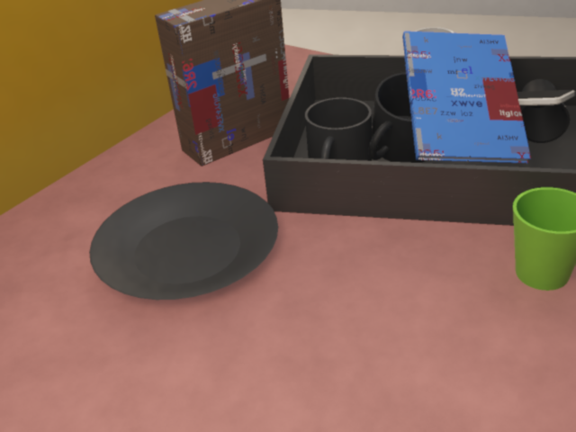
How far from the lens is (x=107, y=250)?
78.2 centimetres

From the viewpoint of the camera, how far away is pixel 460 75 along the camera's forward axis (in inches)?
33.55

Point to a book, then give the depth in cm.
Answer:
[463,98], 83.4 cm

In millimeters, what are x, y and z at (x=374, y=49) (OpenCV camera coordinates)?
(366, -703, 2884)

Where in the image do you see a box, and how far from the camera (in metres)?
(224, 74), 0.896 metres

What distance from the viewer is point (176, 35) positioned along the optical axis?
832mm

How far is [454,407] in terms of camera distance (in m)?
0.592

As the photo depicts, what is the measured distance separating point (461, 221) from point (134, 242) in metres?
0.383

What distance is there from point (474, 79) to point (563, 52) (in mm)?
2102

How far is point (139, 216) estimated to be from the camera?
836 mm

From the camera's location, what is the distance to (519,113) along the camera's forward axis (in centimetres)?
82.7

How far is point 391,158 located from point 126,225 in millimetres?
344

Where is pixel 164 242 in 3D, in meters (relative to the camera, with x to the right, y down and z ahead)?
(-0.146, 0.031, 0.806)

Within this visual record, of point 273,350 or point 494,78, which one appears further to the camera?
point 494,78

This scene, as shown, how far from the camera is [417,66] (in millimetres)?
855

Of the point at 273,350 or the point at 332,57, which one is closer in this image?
the point at 273,350

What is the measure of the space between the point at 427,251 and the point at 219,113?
343mm

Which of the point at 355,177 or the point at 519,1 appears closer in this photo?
the point at 355,177

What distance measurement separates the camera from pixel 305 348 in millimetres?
660
